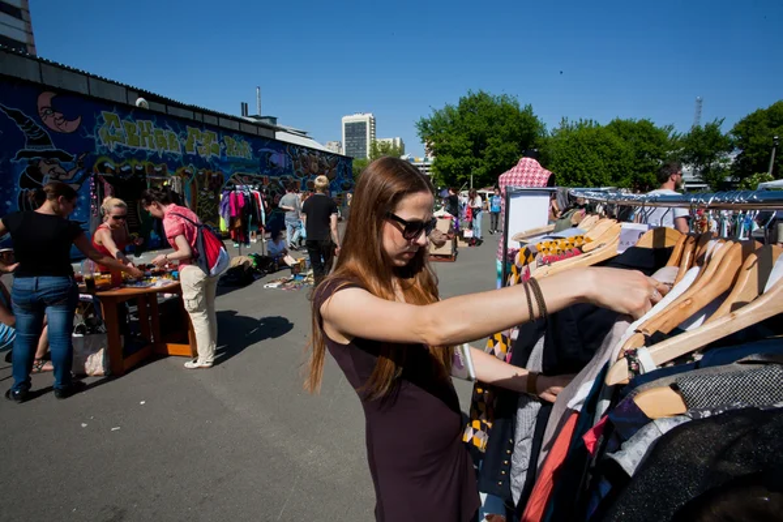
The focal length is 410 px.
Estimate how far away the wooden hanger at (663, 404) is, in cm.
86.9
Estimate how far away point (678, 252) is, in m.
1.810
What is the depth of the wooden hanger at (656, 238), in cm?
203.1
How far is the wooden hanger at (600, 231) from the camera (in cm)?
279.1
